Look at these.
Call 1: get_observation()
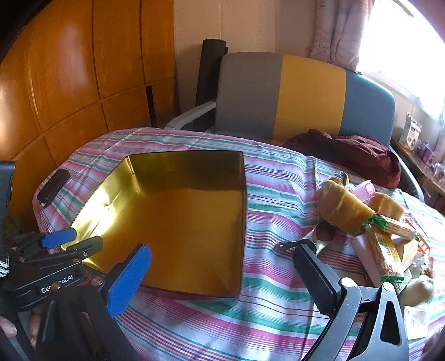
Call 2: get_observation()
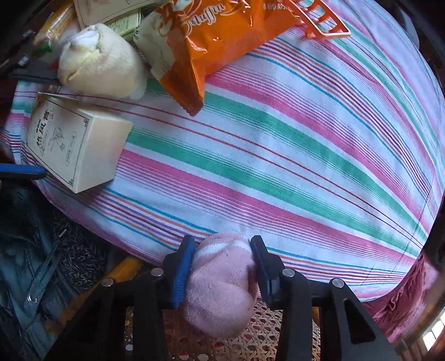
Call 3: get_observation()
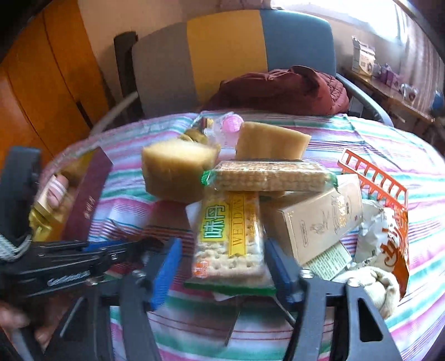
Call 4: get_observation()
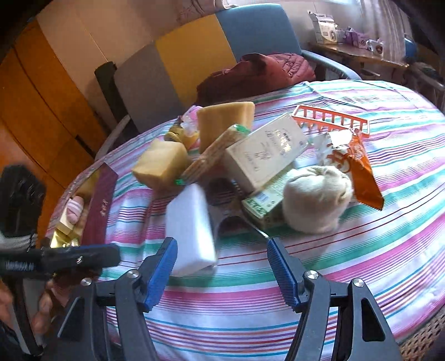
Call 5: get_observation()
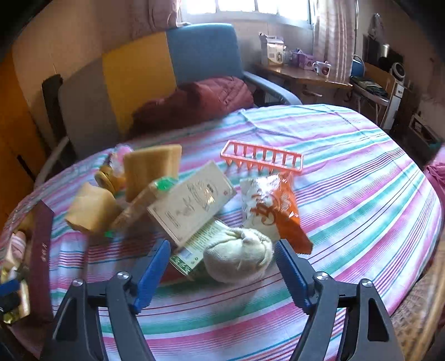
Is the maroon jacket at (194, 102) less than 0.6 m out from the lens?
yes
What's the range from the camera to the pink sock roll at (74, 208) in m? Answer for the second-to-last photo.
0.36 m, roughly.
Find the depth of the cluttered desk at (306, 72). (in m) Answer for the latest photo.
Roughly 0.88 m from the viewpoint.
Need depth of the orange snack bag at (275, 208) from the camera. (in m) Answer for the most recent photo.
0.17 m from the camera.
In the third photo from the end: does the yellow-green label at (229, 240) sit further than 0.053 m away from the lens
yes
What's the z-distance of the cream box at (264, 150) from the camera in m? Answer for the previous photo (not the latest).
The depth is 0.19 m.
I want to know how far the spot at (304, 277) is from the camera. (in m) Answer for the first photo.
Looks like 0.09 m.
